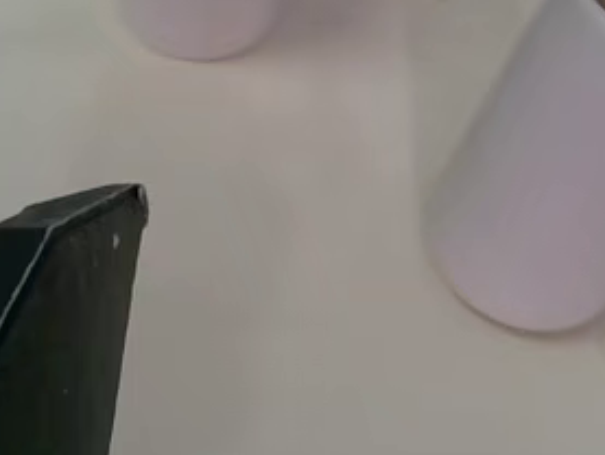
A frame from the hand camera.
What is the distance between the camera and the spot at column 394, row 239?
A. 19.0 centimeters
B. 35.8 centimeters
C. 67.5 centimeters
B. 35.8 centimeters
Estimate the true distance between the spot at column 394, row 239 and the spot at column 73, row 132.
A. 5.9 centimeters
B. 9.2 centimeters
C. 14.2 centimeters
C. 14.2 centimeters
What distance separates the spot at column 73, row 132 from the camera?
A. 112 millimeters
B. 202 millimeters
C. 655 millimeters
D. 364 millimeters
D. 364 millimeters
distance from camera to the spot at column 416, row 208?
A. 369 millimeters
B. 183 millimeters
A. 369 millimeters
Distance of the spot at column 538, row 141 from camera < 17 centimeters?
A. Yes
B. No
B. No
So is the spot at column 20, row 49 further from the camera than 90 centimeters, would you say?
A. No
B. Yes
A. No
